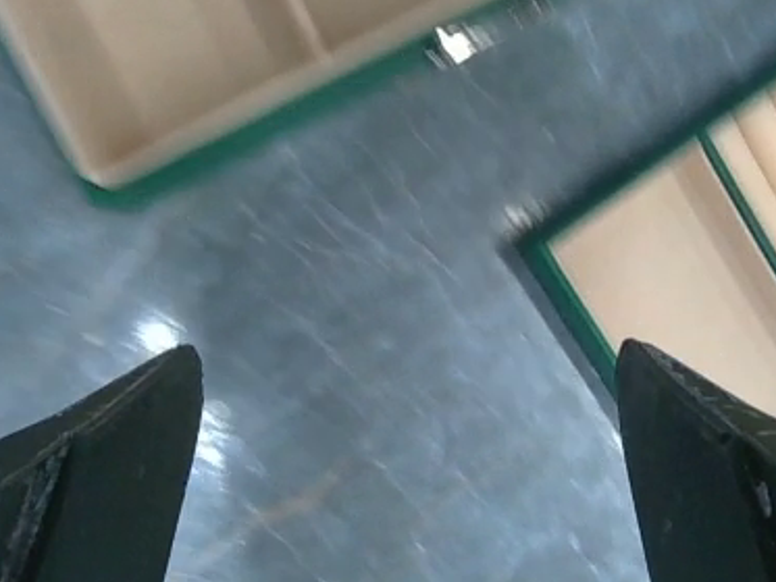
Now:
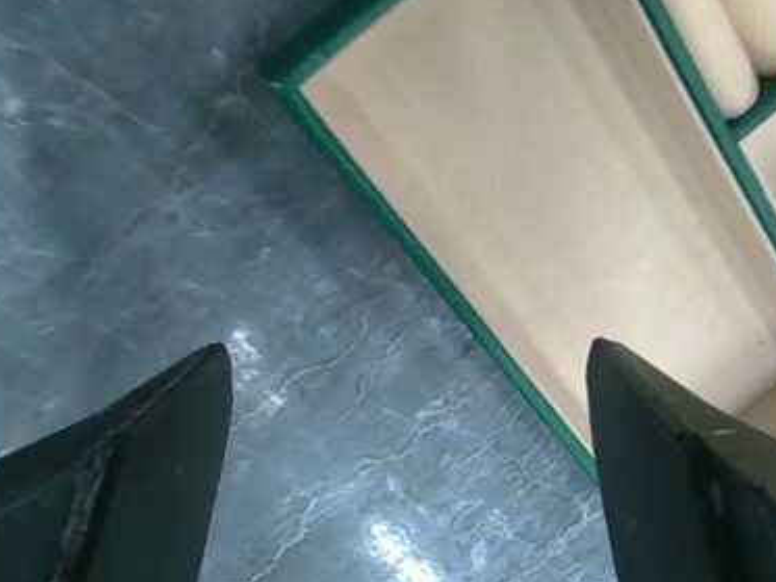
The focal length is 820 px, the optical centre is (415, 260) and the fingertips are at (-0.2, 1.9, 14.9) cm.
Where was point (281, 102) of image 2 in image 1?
[534, 262]
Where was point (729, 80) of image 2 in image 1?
out of view
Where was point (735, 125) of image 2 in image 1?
out of view
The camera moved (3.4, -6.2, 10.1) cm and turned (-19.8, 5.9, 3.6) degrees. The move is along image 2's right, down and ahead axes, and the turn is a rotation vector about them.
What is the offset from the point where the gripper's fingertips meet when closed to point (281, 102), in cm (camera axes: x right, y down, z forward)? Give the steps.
In image 1: (534, 262)
Lens distortion: small
Without the rotation = (534, 262) rotated by (19.8, -5.9, -3.6) degrees = (443, -37)
Shift in x = 443 − 281 = 162 px
Pixels from centre = 443 − 415 = 28 px
Depth = (focal length × move right − pixels from centre × move ahead) / shift = (820 × 3.4 − 28 × 10.1) / 162 = (2788 − 282.8) / 162 = 2505.2 / 162 = 15.5 cm
Right of the camera = (x − centre x) × depth / focal length = (281 − 415) × 15.5 / 820 = -2.5 cm
Down from the camera = (y − centre y) × depth / focal length = (102 − 260) × 15.5 / 820 = -3.0 cm
Offset = (right, down, depth) − fingertips = (-2.5, -3.0, 15.5) − (-0.2, 1.9, 14.9) = (-2.3, -4.9, 0.6) cm
Between the fingers? no
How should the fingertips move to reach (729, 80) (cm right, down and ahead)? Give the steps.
In image 1: out of view, so can't triangulate
Depth by eye ≈ 16.6 cm
Right of the camera = (x − centre x) × depth / focal length = (729 − 415) × 16.6 / 820 = 6.4 cm
Down from the camera = (y − centre y) × depth / focal length = (80 − 260) × 16.6 / 820 = -3.6 cm
Offset = (right, down, depth) − fingertips = (6.4, -3.6, 16.6) − (-0.2, 1.9, 14.9) = (6.6, -5.5, 1.7) cm
Between the fingers? no
